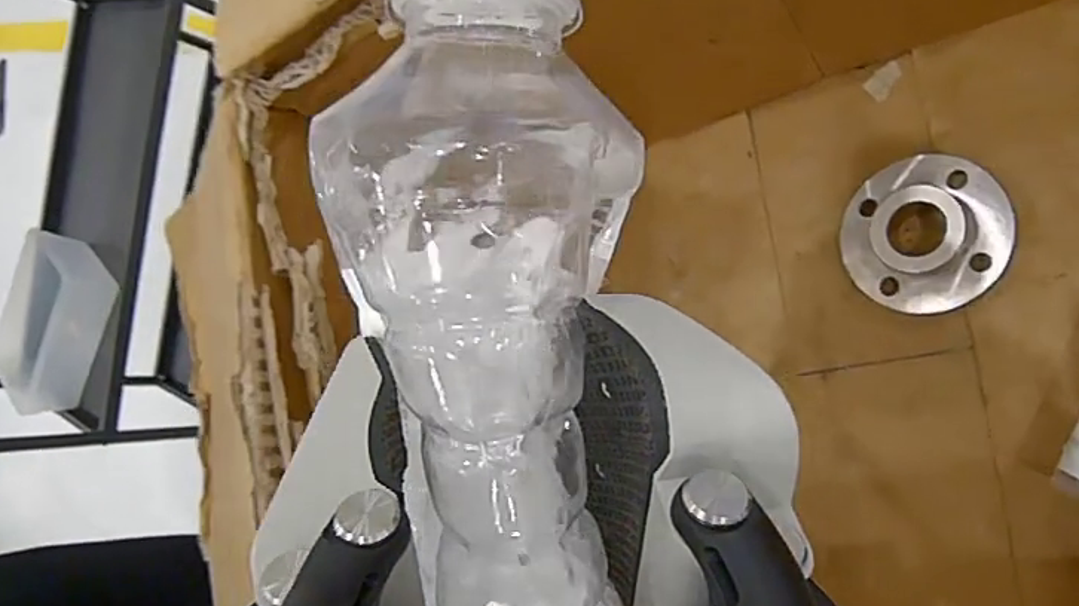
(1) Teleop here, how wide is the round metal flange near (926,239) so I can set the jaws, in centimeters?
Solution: Around 5.8 cm, I'd say.
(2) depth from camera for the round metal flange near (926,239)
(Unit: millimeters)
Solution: It's roughly 245 mm from the lens.
